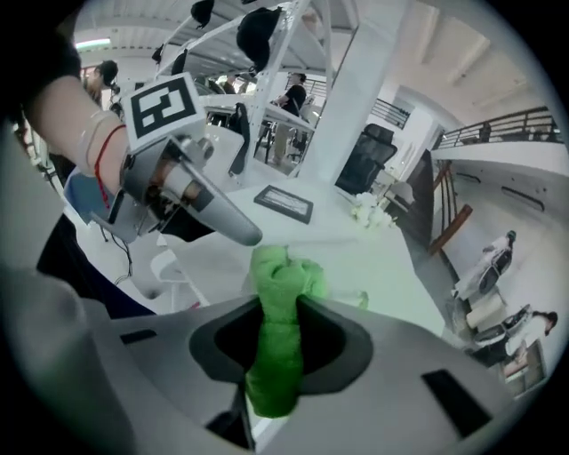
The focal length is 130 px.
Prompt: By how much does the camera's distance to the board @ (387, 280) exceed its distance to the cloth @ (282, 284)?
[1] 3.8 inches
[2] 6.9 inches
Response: 2

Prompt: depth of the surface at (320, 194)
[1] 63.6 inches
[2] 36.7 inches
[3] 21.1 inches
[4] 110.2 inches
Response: 3

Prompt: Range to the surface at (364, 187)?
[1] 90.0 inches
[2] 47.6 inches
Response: 2

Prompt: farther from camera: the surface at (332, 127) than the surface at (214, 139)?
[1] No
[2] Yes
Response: 2

